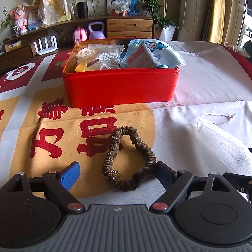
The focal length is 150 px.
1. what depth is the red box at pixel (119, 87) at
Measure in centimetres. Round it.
~20 cm
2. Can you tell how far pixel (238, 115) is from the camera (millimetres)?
~222 mm
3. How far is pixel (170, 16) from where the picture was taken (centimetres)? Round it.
~131 cm
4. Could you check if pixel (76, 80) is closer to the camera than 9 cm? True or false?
False
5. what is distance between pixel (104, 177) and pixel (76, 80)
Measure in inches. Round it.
~5 in
